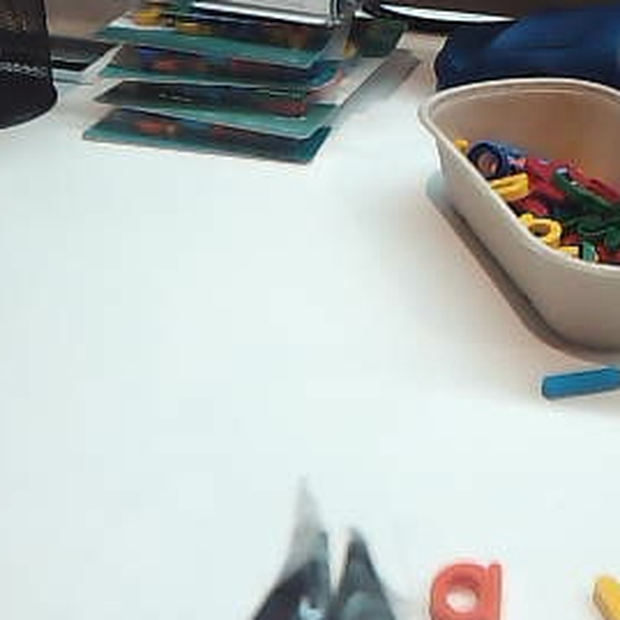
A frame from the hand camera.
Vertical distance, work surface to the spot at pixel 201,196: 0.0 cm.
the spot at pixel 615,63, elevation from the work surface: 5.6 cm.
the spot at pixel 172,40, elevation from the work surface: 4.0 cm.
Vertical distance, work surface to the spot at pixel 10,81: 2.0 cm.
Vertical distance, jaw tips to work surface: 17.6 cm.
